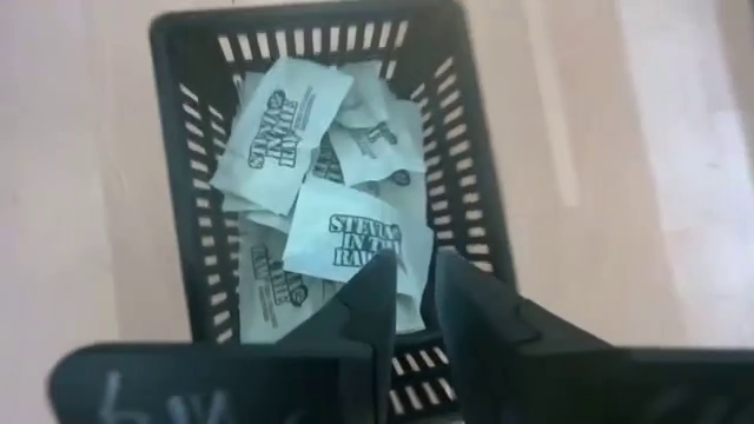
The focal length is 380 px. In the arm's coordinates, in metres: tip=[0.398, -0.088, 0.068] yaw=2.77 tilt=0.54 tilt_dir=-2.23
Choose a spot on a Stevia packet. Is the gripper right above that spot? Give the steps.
Stevia packet: pixel (344, 245)
Where the gripper would land: (393, 275)
Offset right in the picture ≈ -0.018 m
Offset up in the picture ≈ 0.010 m
Picture right, in the arm's axes = (cos(yaw), sin(yaw)) = (cos(2.77), sin(2.77)) = (-0.932, 0.363)
Picture up, in the arm's axes = (-sin(yaw), cos(yaw)) = (-0.363, -0.932)
Move = offset right × picture right + offset up × picture up = -0.018 × (-0.932, 0.363) + 0.010 × (-0.363, -0.932) = (0.013, -0.016) m
New position = tip + move = (0.398, -0.088) + (0.013, -0.016) = (0.411, -0.104) m
Length of the move = √(0.013² + (-0.016)²) = 0.021 m
Lined up (within 0.02 m)? 0.021 ≥ 0.02, so no
